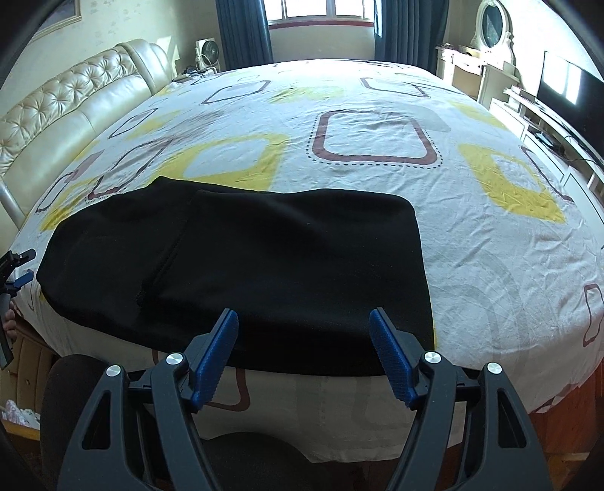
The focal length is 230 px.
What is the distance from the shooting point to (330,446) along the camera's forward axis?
0.167m

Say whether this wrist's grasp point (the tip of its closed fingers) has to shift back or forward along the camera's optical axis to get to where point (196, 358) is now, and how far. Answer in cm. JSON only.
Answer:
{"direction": "back", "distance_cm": 5.5}

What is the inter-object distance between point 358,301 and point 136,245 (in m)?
0.264

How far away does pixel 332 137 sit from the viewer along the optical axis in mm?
370

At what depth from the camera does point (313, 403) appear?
161 mm

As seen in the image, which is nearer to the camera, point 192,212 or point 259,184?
point 192,212

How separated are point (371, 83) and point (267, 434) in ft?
3.132

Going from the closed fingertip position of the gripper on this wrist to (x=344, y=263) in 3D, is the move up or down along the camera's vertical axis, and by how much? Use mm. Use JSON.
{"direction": "up", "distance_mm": 28}

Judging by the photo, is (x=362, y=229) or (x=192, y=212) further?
(x=192, y=212)

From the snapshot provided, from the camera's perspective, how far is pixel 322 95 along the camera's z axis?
54.5cm

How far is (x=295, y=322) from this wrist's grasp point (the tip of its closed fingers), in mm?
32

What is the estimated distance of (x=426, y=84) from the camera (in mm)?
698

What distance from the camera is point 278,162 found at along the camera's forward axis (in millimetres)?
330

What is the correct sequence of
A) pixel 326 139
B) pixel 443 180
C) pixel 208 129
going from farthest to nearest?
pixel 208 129
pixel 326 139
pixel 443 180

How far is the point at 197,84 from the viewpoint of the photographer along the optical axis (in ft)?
3.423

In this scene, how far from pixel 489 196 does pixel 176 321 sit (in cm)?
42.9

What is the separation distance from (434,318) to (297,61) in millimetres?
1599

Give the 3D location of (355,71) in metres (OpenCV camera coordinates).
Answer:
(0.240, -0.841, 0.807)

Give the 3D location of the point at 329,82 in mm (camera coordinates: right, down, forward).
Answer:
(89, -593, 645)

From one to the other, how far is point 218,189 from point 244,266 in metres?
0.133

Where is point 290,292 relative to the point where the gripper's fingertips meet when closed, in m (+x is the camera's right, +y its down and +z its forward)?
(-0.011, -0.007, 0.044)

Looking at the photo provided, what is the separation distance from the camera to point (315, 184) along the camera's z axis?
0.956 ft

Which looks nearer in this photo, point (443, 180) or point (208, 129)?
point (443, 180)

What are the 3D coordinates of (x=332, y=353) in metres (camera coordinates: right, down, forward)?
(0.020, 0.071, 0.152)

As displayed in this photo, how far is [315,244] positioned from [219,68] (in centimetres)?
321.2

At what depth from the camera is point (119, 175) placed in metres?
0.405

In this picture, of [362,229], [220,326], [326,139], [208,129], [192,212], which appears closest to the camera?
[220,326]
